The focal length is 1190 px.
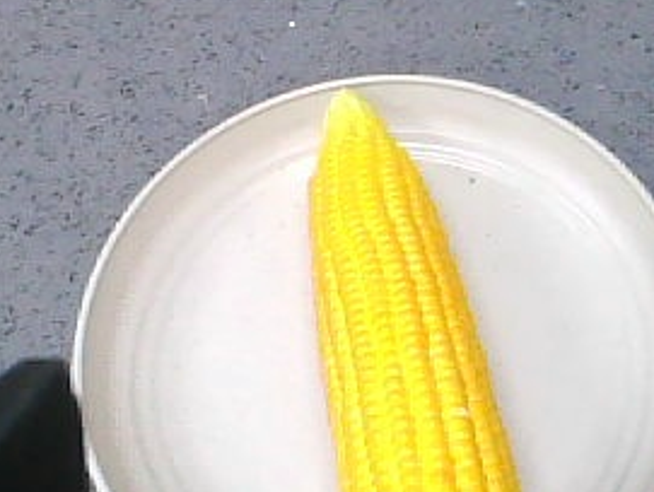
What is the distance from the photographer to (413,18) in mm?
474

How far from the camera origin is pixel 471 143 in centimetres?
42.6

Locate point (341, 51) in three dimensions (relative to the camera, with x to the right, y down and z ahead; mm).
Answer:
(5, -76, 467)

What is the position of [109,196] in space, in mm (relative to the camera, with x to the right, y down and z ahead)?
(-77, -18, 440)

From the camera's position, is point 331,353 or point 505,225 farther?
point 505,225

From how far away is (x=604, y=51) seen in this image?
0.46 m

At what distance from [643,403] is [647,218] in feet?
0.20

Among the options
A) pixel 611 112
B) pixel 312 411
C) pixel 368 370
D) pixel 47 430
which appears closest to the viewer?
pixel 47 430

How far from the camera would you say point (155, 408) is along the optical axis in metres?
0.39

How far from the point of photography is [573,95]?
448mm

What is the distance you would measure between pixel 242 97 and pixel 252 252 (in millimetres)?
73

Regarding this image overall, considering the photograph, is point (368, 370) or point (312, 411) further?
point (312, 411)

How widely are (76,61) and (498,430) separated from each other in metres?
0.23

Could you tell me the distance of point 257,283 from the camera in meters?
0.41

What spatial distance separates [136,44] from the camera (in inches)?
18.70

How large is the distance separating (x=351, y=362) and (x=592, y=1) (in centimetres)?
20.6

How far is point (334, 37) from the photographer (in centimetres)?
47.1

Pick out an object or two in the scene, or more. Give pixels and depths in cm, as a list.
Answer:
- white plate [194,348]: 40.0 cm
